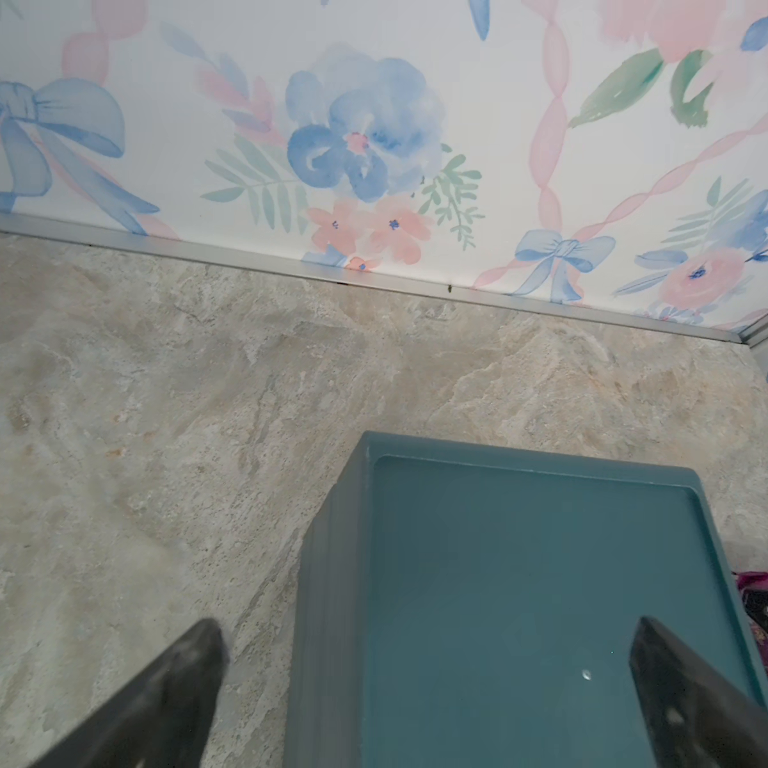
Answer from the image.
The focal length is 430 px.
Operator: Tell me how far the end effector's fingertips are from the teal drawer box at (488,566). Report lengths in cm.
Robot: 9.2
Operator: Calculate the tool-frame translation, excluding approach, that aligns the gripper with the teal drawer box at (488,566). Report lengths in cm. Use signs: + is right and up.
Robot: (2.4, -5.6)
